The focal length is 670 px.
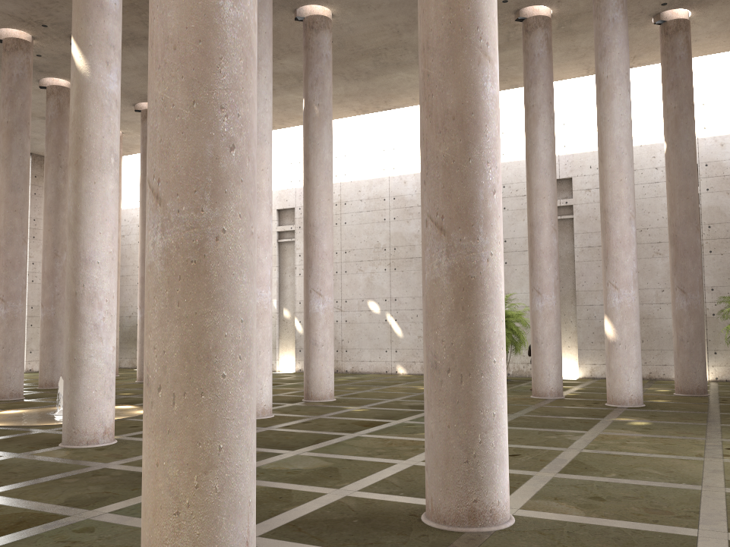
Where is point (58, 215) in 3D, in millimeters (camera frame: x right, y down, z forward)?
(-10359, -1973, 22891)

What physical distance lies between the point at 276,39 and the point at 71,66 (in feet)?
31.7

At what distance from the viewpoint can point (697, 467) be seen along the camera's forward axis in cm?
863

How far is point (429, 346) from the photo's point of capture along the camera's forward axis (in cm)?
640

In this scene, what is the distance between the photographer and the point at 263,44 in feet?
48.5

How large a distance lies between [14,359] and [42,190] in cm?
1672

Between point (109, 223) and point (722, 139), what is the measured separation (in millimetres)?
20125

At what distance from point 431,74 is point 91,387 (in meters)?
7.64

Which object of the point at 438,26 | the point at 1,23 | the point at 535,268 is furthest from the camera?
the point at 1,23

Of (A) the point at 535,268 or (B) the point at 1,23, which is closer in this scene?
(A) the point at 535,268

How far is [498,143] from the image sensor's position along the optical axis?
6557 millimetres

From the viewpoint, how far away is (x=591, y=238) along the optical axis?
79.6 feet

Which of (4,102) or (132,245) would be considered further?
(132,245)

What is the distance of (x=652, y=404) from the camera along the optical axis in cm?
1574

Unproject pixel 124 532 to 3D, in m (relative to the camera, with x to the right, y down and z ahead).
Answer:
(-2.19, 2.36, 6.15)

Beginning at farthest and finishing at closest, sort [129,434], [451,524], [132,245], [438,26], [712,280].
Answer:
[132,245] → [712,280] → [129,434] → [438,26] → [451,524]

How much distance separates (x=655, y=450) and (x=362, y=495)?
4994 mm

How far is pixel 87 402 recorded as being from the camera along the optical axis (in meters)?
10.8

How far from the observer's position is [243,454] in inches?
186

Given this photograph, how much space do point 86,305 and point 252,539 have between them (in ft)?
24.1

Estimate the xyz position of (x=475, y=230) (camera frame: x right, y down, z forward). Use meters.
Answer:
(1.04, -0.40, 6.29)

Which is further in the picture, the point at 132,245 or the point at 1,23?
the point at 132,245

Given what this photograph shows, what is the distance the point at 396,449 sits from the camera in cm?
1023
